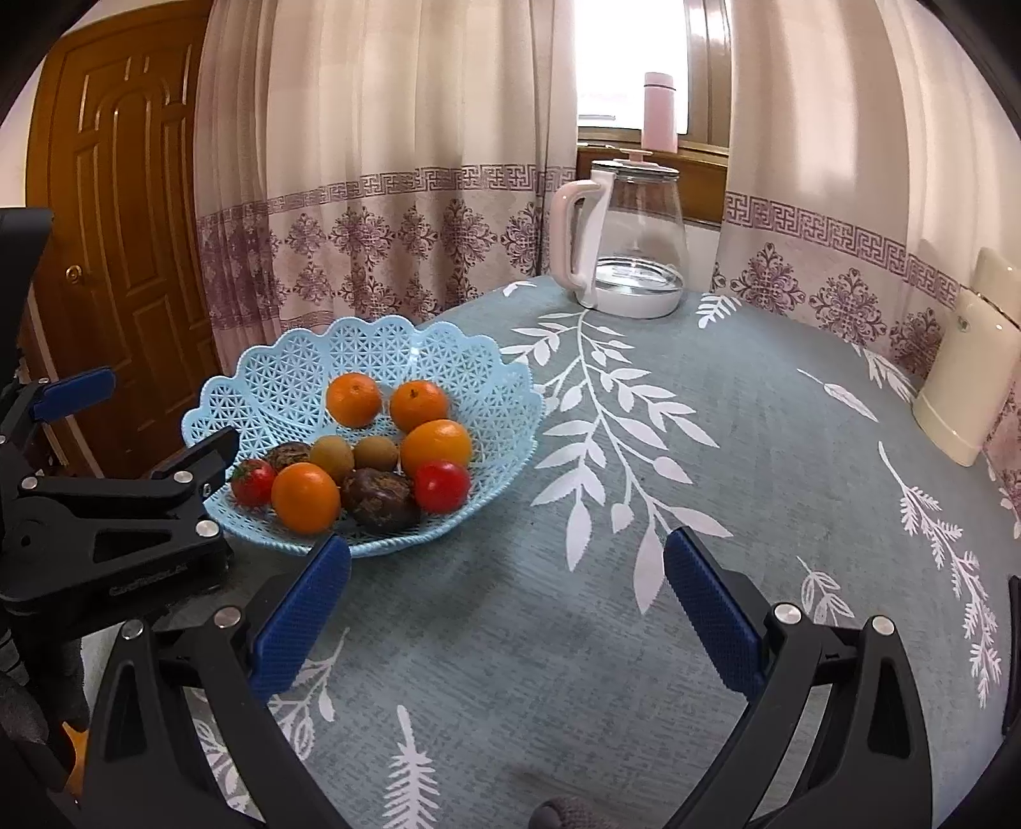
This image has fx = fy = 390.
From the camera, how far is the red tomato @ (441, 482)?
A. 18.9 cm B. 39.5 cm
A
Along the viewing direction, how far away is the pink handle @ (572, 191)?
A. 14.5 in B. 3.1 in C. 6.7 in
A
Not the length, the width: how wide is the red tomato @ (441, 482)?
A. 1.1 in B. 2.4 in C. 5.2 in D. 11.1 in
A
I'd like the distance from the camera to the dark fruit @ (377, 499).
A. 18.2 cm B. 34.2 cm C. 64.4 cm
A
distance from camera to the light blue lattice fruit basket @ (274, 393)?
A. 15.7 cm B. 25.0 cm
B
